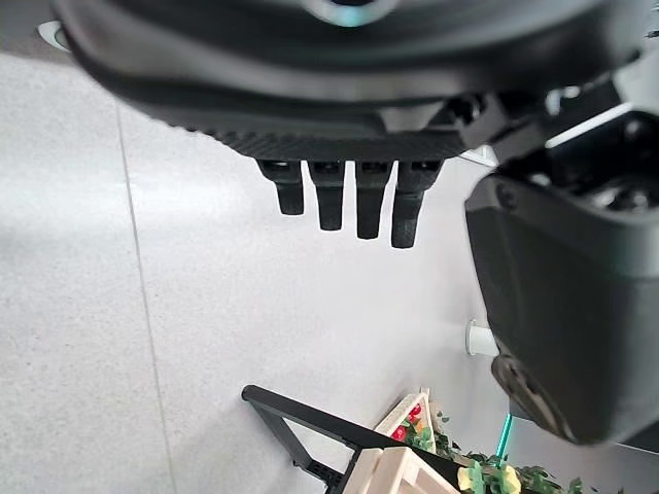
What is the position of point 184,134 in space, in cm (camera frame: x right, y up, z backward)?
(-29.3, 22.3, -56.9)

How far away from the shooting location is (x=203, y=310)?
59.9cm

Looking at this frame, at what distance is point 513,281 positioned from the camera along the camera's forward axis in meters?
0.073

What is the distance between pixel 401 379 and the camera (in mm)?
1292

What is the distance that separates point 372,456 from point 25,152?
62.0 centimetres

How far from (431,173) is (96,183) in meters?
0.543

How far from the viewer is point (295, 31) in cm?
4.6

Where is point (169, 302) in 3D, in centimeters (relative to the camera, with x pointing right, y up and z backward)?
(-31.0, -7.9, -54.8)

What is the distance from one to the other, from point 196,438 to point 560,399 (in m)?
0.681

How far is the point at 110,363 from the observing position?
47.7cm

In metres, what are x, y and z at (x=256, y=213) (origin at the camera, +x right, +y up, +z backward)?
(-0.201, 0.099, -0.706)

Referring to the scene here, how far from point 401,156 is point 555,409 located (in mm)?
73

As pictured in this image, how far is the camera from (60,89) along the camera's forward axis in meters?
0.424

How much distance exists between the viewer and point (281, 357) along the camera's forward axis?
2.514 feet

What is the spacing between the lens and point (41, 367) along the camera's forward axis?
0.414 metres

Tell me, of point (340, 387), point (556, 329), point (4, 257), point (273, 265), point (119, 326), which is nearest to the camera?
point (556, 329)

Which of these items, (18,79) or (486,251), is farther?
(18,79)

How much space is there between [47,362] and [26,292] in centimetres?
9.9

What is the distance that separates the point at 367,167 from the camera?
10.2 cm

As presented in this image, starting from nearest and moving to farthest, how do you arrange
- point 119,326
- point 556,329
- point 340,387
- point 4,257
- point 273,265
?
1. point 556,329
2. point 4,257
3. point 119,326
4. point 273,265
5. point 340,387

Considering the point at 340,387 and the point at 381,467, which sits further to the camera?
the point at 340,387

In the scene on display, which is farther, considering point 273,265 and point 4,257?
point 273,265

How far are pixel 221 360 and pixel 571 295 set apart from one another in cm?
67.2
